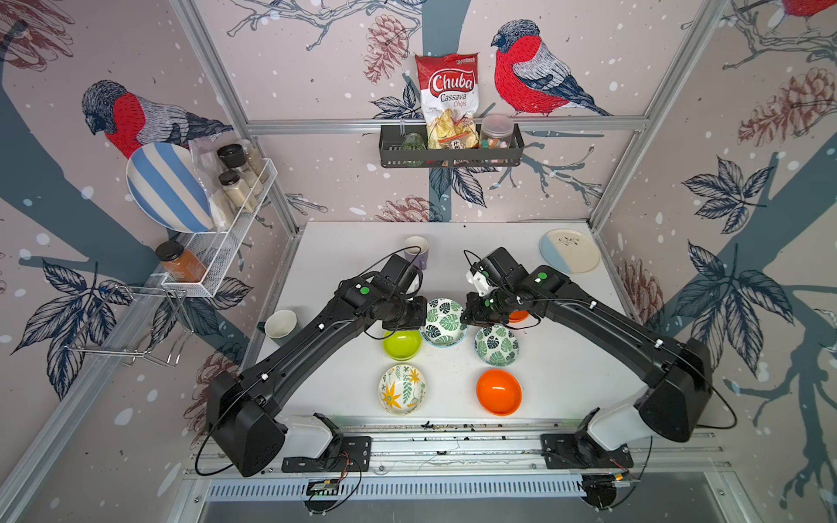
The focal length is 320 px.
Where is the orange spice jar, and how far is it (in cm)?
(178, 264), 61.9 cm
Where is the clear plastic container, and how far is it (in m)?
(497, 129), 0.830 m
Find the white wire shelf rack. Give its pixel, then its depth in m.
(212, 247), 0.757 m
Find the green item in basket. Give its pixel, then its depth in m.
(409, 144), 0.934 m
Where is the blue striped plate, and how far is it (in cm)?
(165, 178), 68.0 cm
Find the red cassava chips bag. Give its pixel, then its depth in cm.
(449, 84), 80.4 cm
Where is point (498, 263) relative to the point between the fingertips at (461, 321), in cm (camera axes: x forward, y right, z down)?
-16.7, 5.3, -14.6
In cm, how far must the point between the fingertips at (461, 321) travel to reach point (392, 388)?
26.7
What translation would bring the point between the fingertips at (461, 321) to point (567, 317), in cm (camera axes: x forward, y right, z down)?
-25.4, 14.6, -6.3
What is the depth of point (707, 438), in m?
0.780
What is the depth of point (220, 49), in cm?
79.4
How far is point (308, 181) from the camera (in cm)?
110.9
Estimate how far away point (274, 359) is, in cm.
44.0
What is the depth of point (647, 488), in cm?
70.0
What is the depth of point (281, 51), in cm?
81.0
